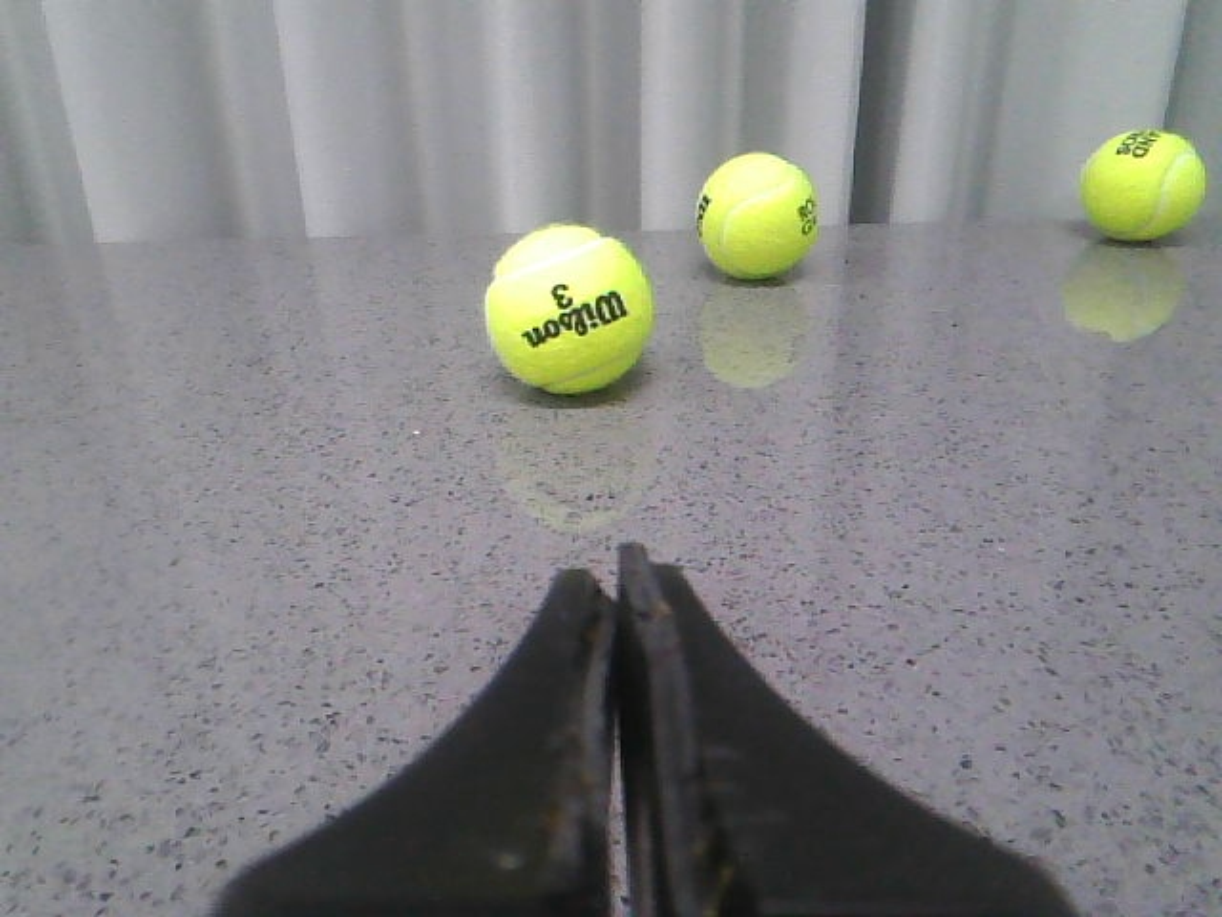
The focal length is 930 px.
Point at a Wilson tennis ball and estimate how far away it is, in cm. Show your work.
Pixel: (1142, 180)
Opposite edges: (1143, 130), (1143, 239)
Size in pixels = 239 - 130 = 109 px
Physical size ≈ 6.4 cm
Distance = focal length * physical size / size in pixels = 930 * 6.4 / 109 = 54.6 cm
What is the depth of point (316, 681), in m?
0.236
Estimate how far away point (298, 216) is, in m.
0.662
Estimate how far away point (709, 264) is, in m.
0.574
